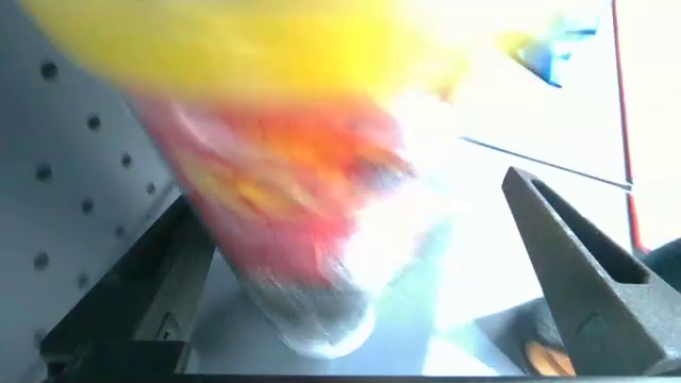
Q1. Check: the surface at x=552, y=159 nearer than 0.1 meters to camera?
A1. No.

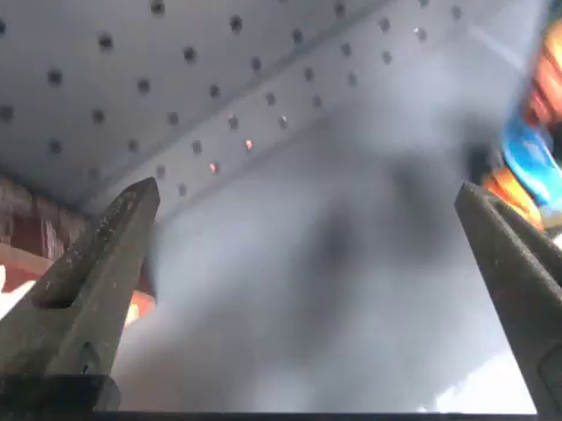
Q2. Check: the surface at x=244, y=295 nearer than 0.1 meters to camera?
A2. No.

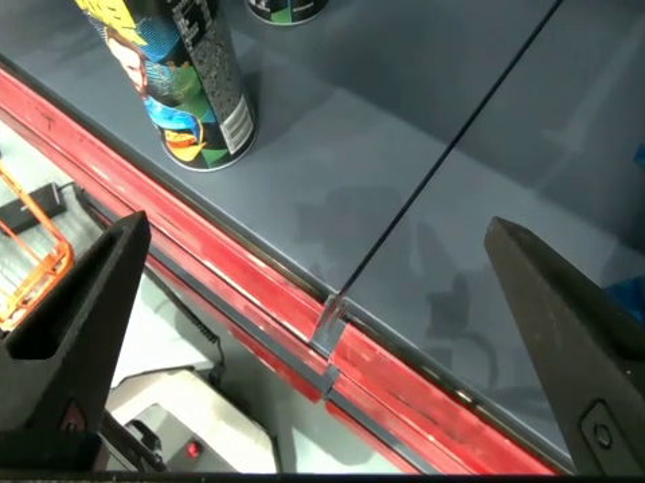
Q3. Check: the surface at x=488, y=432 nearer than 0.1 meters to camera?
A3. No.

